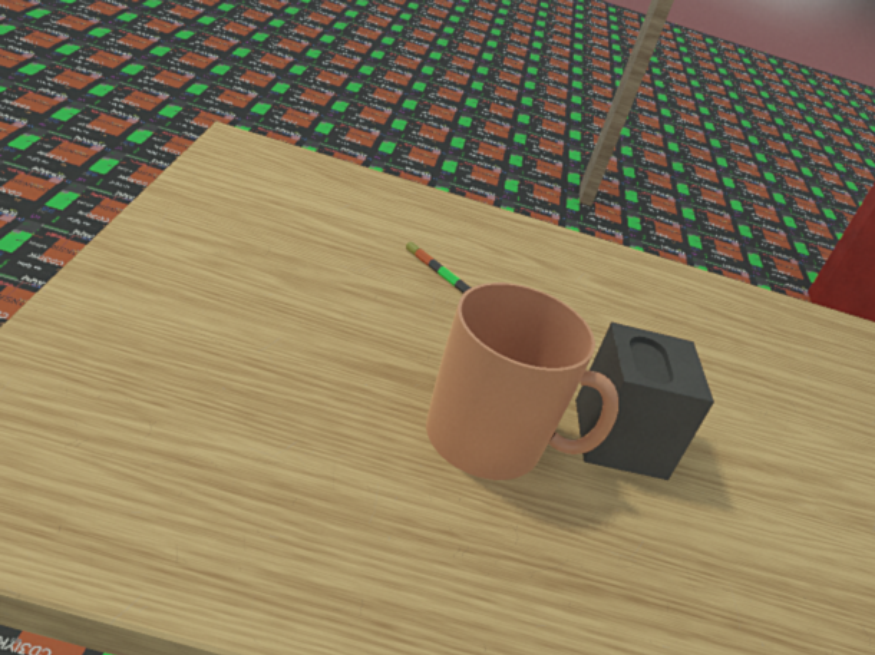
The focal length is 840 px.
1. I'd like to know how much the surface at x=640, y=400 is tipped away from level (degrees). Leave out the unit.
90
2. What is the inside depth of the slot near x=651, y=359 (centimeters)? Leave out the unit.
0.5
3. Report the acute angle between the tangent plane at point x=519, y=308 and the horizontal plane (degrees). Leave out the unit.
89
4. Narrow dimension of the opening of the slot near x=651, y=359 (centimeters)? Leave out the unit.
2.8
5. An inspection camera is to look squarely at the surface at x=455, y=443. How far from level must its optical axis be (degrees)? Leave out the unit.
3
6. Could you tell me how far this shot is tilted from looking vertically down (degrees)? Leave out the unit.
56
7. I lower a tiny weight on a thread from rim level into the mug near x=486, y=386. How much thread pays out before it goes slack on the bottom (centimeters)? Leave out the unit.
9.7
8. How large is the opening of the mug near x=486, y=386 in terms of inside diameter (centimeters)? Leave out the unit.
8.8
